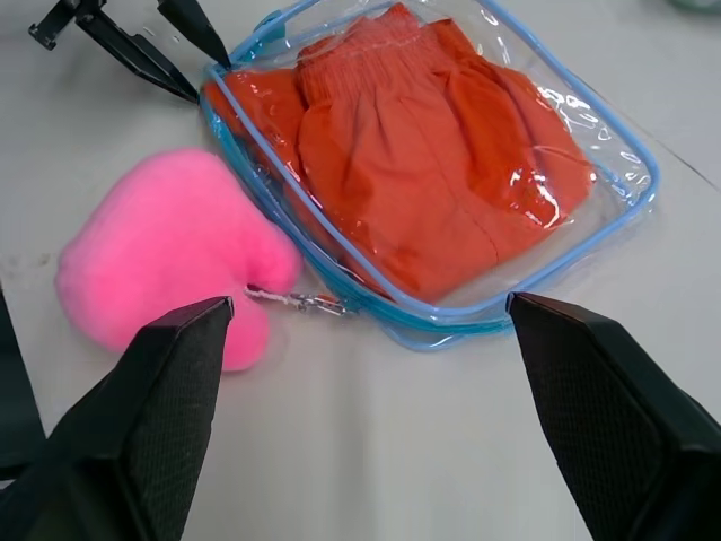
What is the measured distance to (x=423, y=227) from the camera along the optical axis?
0.232 meters

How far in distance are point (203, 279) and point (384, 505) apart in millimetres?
125

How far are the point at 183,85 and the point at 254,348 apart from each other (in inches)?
6.82

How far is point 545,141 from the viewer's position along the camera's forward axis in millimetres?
263

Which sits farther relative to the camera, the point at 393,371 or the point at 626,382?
the point at 393,371

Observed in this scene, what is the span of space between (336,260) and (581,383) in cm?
15.7

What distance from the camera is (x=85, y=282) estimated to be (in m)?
0.160

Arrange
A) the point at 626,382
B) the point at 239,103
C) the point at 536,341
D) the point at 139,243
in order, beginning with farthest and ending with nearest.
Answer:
the point at 239,103 > the point at 139,243 > the point at 536,341 > the point at 626,382

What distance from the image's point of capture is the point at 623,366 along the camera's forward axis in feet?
0.214

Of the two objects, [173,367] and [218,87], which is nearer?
[173,367]

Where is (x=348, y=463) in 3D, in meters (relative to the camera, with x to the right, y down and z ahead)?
(-0.006, 0.088, 0.201)

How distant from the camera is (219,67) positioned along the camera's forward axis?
271 millimetres

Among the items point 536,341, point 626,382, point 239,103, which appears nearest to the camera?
point 626,382

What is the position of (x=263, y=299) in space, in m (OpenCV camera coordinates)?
(-0.051, 0.015, 0.232)

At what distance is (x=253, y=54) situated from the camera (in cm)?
28.4

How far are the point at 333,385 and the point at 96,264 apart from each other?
0.389ft

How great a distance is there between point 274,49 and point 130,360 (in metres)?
0.276

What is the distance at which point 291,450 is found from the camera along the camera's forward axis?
8.01 inches

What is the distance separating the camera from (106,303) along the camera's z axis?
16.2 centimetres

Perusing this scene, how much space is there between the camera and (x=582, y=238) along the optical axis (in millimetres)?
259

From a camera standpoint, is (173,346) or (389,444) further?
(389,444)

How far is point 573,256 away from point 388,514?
0.537 feet

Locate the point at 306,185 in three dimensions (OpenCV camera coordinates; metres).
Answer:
(-0.029, -0.045, 0.235)
